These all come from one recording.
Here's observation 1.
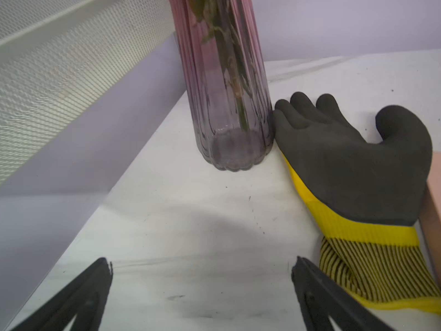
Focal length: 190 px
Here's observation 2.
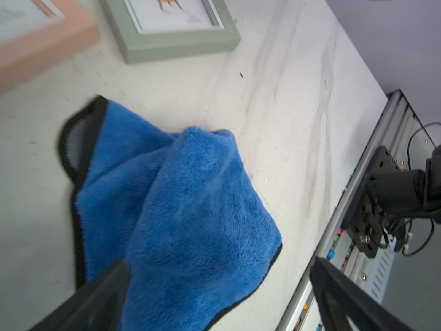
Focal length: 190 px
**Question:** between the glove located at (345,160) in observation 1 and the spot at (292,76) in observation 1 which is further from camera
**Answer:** That's the spot at (292,76) in observation 1.

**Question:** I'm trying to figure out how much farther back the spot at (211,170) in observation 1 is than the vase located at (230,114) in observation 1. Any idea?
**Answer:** Estimated 0.048 m.

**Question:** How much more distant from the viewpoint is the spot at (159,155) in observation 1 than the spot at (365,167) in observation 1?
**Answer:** My estimate is 0.121 m.

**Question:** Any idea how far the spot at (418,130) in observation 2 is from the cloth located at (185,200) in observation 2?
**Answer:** 0.600 m

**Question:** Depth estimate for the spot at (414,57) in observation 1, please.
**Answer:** Depth: 0.321 m.

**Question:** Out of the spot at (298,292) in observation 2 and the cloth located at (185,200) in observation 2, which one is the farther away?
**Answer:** The spot at (298,292) in observation 2, I'd say.

